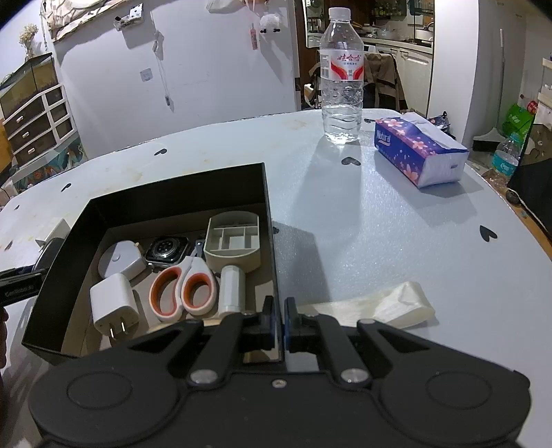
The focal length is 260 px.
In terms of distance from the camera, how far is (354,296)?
19.6 centimetres

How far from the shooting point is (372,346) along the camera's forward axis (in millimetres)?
69

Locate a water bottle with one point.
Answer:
(341, 79)

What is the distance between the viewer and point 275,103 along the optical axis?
3.559 ft

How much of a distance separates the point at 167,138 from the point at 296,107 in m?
0.814

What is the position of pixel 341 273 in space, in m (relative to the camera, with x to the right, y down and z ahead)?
(0.050, 0.030, 0.213)

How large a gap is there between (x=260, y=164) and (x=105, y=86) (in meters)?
1.207

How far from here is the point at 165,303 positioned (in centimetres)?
20.2

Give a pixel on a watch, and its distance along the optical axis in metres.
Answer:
(167, 250), 0.233 metres

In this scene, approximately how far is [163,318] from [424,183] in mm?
317

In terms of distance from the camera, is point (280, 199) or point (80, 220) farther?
point (280, 199)

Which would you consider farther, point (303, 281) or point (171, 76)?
point (171, 76)

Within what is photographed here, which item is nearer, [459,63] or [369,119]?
[369,119]

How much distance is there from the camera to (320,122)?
1.508 ft

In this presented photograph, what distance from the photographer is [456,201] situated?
26.8 cm

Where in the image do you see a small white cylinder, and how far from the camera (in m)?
(231, 288), 0.187 m

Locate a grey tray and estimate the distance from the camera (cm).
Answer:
(235,241), 22.2 cm

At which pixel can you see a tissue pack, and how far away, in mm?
(419, 155), 261 mm

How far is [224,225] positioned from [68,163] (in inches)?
47.18

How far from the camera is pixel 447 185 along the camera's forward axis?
0.292m

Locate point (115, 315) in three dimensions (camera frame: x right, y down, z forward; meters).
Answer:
(-0.135, 0.062, 0.169)

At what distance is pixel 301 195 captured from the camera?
296 millimetres
